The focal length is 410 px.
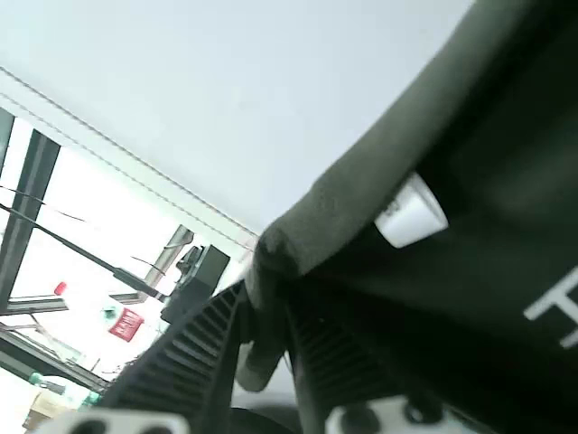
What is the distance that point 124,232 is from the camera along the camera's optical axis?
2180 millimetres

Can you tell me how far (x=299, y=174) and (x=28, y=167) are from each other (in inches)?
76.76

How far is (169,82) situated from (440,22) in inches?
13.10

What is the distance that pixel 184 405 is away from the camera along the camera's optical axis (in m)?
0.082

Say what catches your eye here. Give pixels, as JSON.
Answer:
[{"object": "small white label", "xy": [411, 210]}]

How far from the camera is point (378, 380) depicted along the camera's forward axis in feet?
0.286

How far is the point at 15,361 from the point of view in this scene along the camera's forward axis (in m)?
2.168

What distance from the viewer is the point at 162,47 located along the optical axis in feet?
1.673

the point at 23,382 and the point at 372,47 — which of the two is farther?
the point at 23,382

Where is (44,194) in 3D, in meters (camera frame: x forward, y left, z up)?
(2.085, 1.234, 0.117)

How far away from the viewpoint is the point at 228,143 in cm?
56.2

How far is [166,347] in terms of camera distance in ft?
0.317

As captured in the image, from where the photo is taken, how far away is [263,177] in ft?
1.897

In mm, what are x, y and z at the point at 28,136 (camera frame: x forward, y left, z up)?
(1950, 1233, 389)

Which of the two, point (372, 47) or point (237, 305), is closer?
point (237, 305)

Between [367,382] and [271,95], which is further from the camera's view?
[271,95]

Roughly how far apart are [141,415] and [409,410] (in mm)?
49

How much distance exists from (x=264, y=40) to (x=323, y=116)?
0.110 meters
